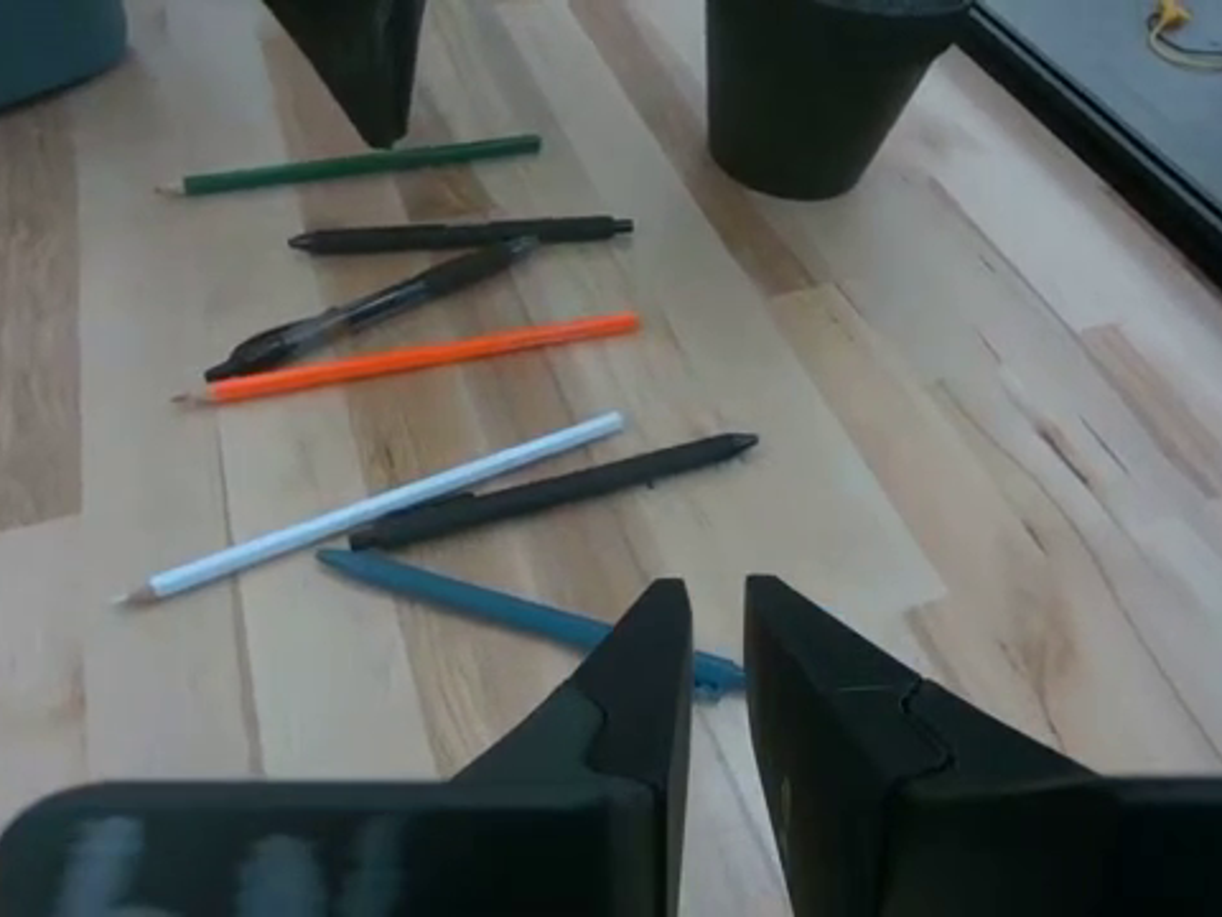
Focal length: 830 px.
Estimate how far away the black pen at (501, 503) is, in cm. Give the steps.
Physical size ≈ 14.6 cm
Opposite edges: (349, 542), (756, 438)
Size in pixels = √((756 − 349)² + (542 − 438)²) = 420 px
Distance = focal length × physical size / size in pixels = 830 × 14.6 / 420 = 28.9 cm
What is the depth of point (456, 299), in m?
0.340
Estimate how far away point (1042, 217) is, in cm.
41.8
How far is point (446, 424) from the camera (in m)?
0.303
